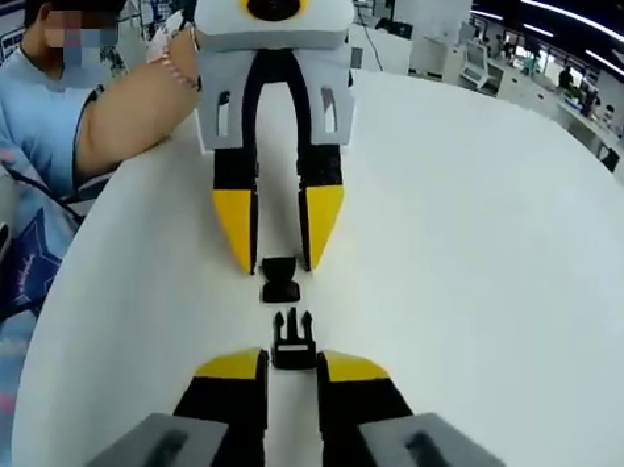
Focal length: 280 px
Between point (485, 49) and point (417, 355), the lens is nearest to point (417, 355).
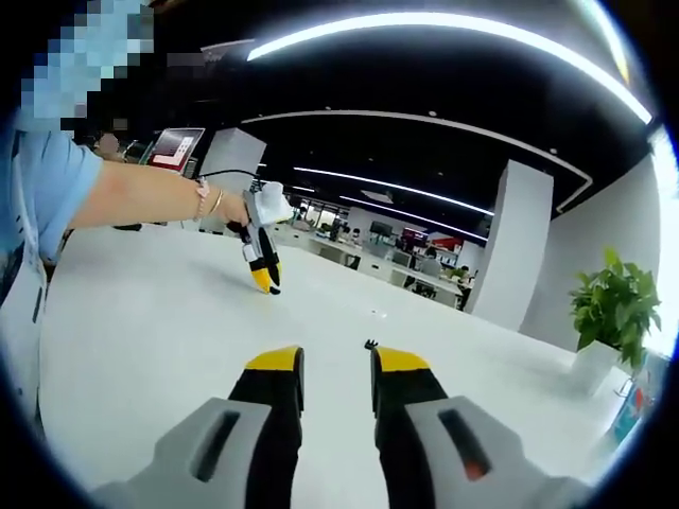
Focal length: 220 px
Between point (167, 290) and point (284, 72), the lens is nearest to point (167, 290).
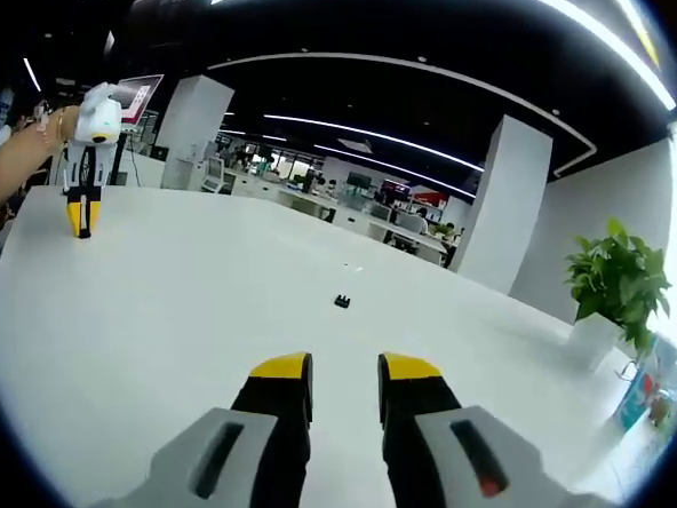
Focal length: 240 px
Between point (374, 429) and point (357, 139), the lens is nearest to point (374, 429).
